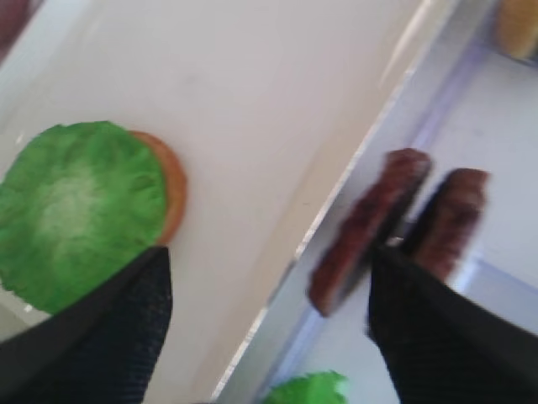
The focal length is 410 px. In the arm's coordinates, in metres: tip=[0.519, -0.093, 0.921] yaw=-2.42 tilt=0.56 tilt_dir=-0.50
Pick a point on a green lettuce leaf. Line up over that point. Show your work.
Green lettuce leaf: at (316, 387)
Spot straight below the gripper: (313, 260)
Gap right in the image ≈ 0.005 m
Gap up in the image ≈ -0.058 m
Image right, in the arm's axes = (cos(yaw), sin(yaw)) = (cos(-2.42), sin(-2.42)) = (-0.751, -0.661)
Image up, in the arm's axes = (-sin(yaw), cos(yaw)) = (0.661, -0.751)
Move = gap right * image right + gap up * image up = 0.005 * (-0.751, -0.661) + (-0.058) * (0.661, -0.751) = (-0.042, 0.040) m
Target = tip + move = (0.519, -0.093) + (-0.042, 0.040) = (0.477, -0.053) m
Length of the move = sqrt((-0.042)^2 + 0.040^2) = 0.058 m
Lined up before moving (within 0.02 m)? 0.058 >= 0.02, so no
